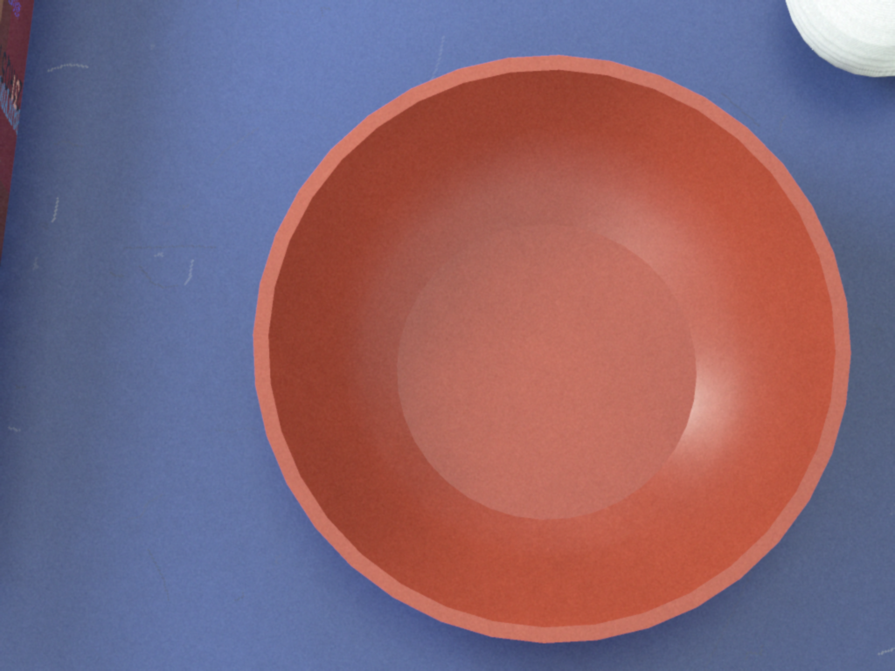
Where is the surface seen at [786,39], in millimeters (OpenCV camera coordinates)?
(72, -63, 637)

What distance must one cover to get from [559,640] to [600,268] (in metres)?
0.09

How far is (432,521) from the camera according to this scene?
0.61 m

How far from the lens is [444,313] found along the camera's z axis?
24.50 inches

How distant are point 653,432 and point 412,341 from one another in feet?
0.17

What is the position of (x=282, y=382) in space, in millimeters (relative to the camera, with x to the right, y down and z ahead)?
(-33, 9, 594)

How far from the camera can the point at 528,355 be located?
621mm

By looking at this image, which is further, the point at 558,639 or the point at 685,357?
the point at 685,357

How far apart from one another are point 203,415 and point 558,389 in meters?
0.07

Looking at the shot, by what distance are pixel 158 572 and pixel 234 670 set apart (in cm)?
2.6

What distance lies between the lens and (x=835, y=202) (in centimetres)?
63.1

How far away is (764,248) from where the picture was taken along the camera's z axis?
0.61 m

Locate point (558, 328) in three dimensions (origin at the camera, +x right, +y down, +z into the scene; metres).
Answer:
(0.023, -0.001, 0.622)

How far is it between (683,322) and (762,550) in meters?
0.06

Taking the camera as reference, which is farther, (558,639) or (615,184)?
(615,184)

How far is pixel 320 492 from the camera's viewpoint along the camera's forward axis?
589 mm

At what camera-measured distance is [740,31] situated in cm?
63.8

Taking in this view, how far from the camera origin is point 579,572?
0.60 m

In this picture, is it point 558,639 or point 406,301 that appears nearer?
point 558,639

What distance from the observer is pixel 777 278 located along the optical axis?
0.61 m

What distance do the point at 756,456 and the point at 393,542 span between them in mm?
75
